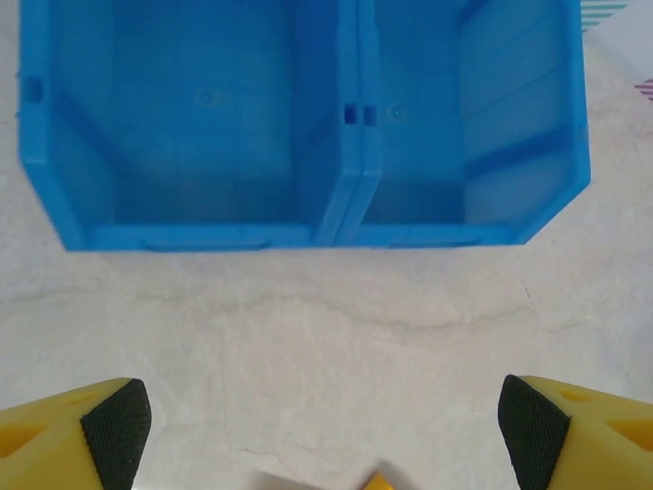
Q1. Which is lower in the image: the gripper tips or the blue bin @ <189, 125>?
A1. the gripper tips

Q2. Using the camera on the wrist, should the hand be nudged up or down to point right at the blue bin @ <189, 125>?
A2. up

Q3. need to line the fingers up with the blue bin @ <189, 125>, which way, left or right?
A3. left

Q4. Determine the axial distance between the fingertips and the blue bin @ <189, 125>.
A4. 23.1 centimetres

